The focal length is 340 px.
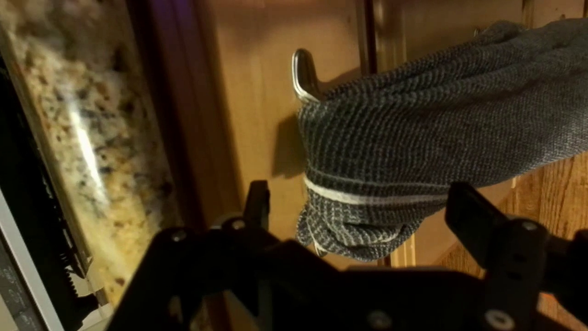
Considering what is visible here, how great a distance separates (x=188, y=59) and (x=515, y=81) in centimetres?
21.5

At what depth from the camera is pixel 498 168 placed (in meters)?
0.23

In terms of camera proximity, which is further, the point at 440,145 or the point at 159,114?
the point at 440,145

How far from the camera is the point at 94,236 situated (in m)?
0.12

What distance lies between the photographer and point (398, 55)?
27.4cm

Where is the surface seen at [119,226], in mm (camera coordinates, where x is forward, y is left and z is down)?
(122, 63, 22)

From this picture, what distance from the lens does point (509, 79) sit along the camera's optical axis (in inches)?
9.02

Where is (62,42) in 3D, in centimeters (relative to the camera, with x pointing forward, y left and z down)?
(10.4, 7.2, -3.8)

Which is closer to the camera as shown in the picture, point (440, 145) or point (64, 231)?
point (440, 145)

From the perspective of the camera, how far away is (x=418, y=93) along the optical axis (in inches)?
7.31

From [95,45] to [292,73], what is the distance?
10.8 centimetres

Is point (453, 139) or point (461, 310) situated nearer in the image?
point (461, 310)

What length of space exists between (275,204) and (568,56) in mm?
270

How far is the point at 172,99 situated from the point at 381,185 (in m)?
0.12

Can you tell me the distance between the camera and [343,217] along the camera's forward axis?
182 millimetres

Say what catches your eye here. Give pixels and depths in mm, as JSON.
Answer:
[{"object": "grey towel", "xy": [390, 128], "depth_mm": 184}]

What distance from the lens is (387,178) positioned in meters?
0.18

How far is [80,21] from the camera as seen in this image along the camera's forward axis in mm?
105
